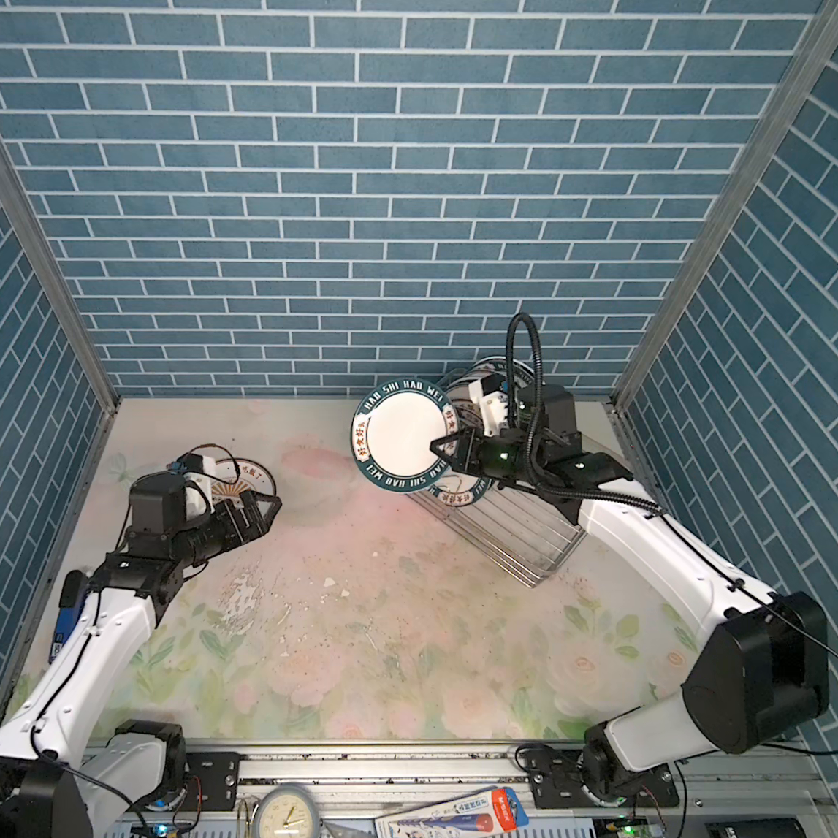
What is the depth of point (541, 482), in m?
0.618
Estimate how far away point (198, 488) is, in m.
0.668
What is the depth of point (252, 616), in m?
0.909
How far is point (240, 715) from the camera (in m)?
0.811
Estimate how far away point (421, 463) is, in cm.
83.5
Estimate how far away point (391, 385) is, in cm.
85.3
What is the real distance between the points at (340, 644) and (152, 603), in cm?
40.3
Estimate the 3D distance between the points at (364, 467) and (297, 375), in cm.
43.3
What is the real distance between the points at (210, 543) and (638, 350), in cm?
99.7
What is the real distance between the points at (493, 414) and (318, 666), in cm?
48.0
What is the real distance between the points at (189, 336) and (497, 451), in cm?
72.2
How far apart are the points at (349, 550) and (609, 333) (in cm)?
71.5
